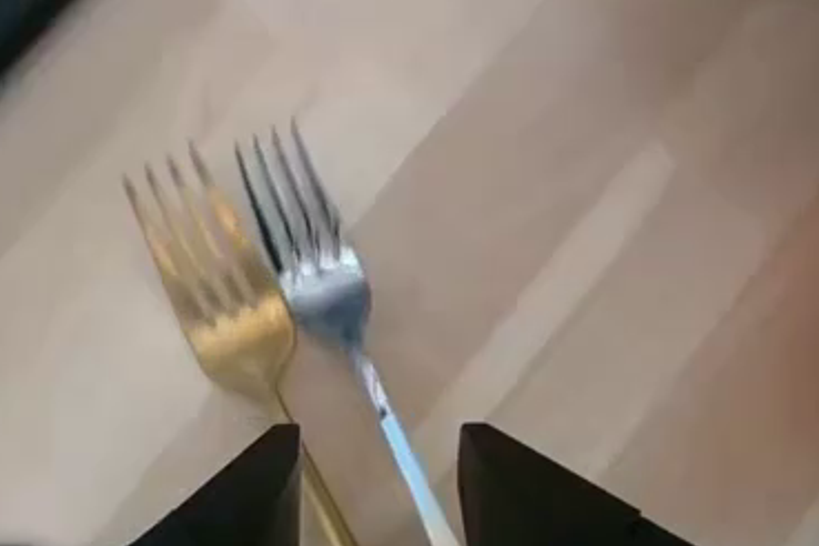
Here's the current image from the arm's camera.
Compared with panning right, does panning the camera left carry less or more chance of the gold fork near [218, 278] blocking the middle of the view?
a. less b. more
b
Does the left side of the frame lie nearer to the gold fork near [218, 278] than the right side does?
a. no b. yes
b
